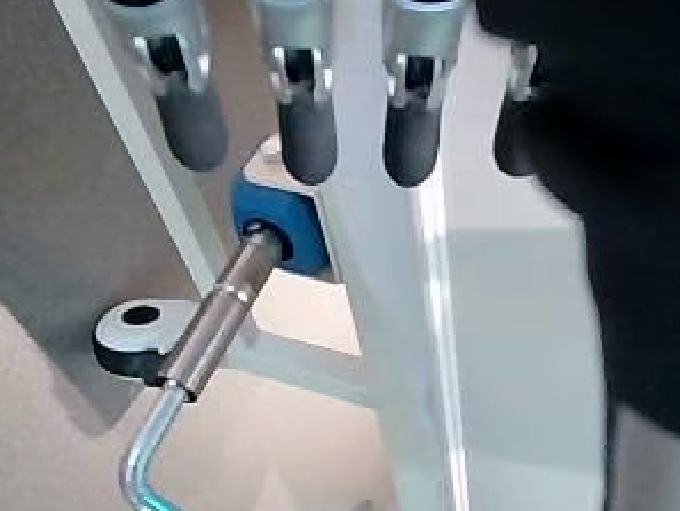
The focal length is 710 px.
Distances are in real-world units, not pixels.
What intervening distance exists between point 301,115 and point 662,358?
0.453ft

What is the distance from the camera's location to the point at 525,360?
0.263 m

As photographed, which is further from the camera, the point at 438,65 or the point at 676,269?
the point at 438,65

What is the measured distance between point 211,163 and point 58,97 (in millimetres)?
519

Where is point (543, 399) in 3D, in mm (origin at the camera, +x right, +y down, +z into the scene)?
(80, 56, 271)

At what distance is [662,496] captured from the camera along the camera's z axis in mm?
68

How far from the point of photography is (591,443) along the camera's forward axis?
0.903 feet

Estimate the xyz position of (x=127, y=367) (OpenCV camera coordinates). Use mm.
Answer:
(-197, 105, 670)

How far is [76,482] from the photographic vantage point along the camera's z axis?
2.378 ft

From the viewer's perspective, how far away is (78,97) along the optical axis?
26.20 inches

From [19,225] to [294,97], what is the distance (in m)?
0.526

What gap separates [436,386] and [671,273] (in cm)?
24.0

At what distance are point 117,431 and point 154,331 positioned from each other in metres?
0.153

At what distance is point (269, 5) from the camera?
160 mm

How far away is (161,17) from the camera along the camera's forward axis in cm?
13.4

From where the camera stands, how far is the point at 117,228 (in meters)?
0.716

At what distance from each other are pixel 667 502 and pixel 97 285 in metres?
0.693

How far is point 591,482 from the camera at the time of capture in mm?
292

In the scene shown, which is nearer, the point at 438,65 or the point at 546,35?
the point at 546,35

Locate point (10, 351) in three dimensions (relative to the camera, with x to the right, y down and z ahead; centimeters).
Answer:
(-29.1, 8.8, 65.1)
